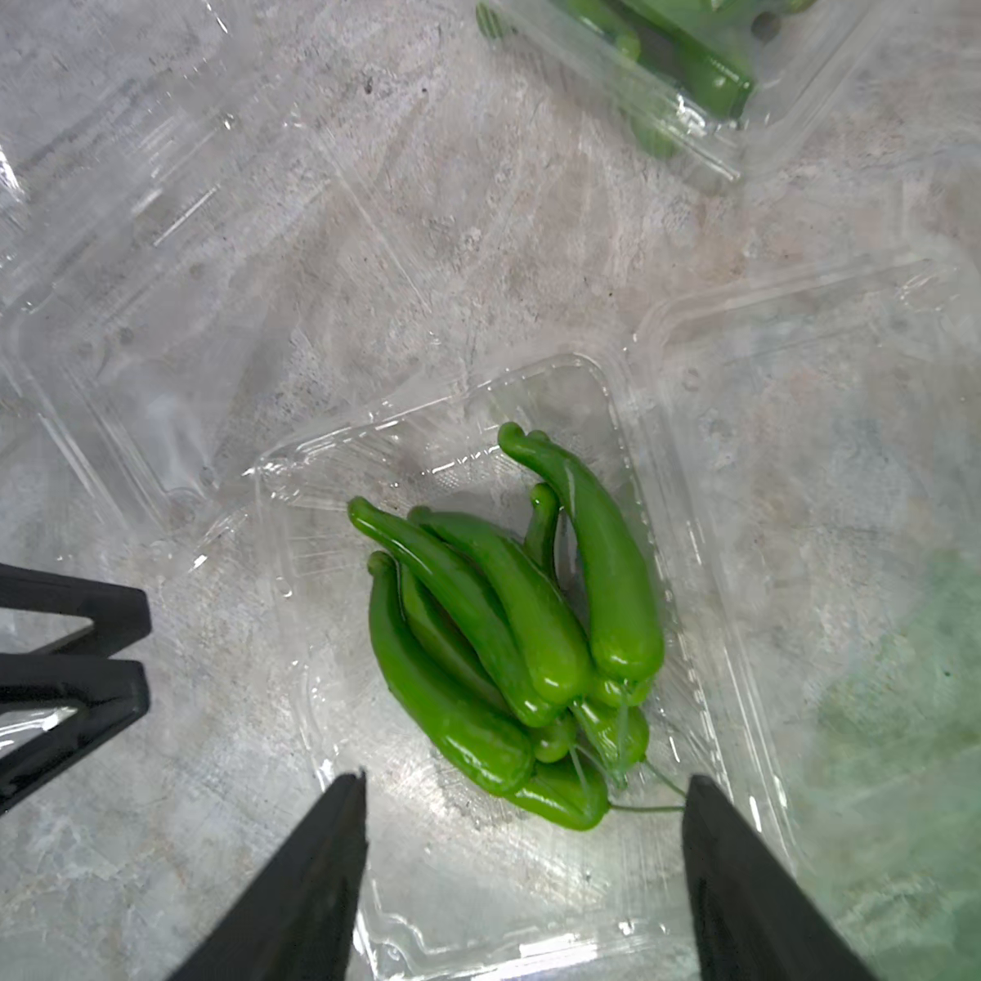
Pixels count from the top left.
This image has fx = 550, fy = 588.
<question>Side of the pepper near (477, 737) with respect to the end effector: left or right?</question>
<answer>Left.</answer>
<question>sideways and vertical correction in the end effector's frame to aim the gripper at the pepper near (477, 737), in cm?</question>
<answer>2.2 centimetres left, then 6.6 centimetres down.</answer>
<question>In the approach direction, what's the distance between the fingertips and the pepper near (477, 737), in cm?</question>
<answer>7.0 centimetres.</answer>
